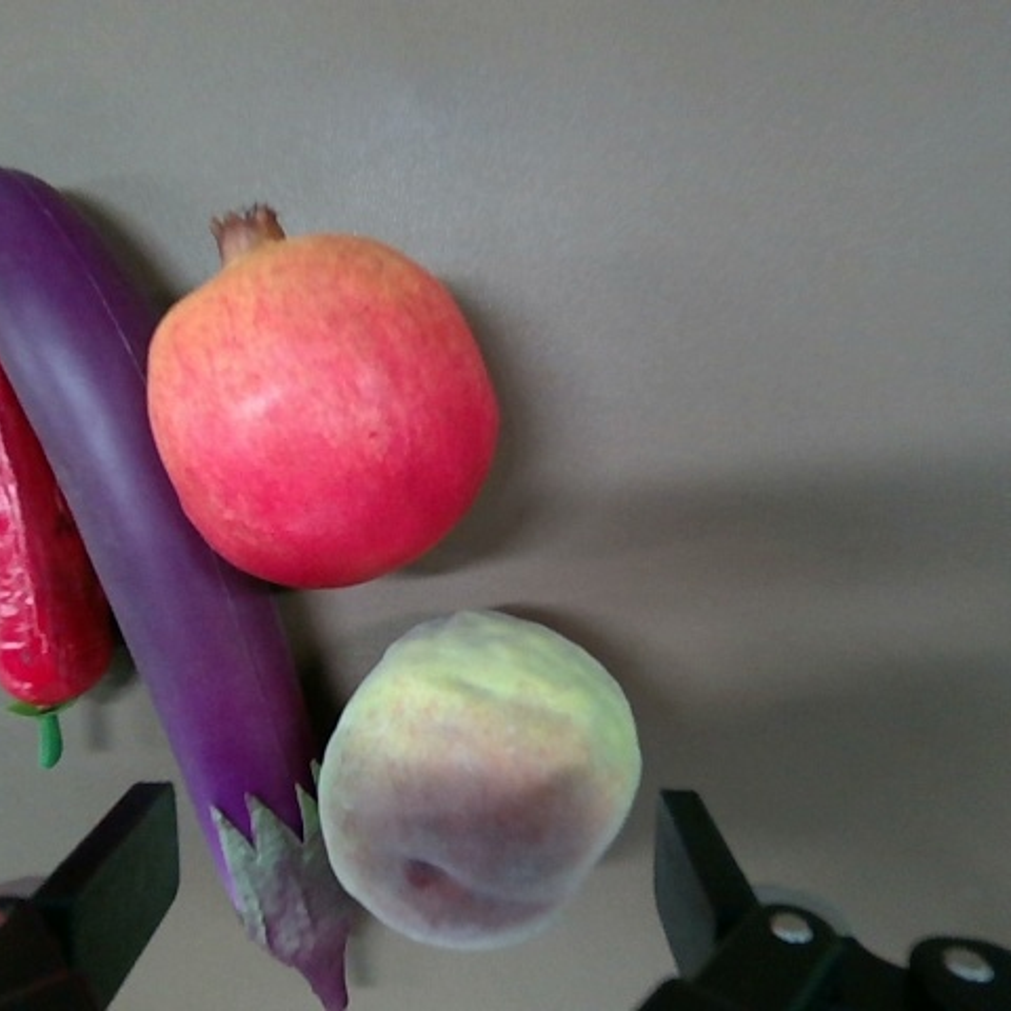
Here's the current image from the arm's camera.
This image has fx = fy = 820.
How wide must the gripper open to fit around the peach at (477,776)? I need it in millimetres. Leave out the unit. 63
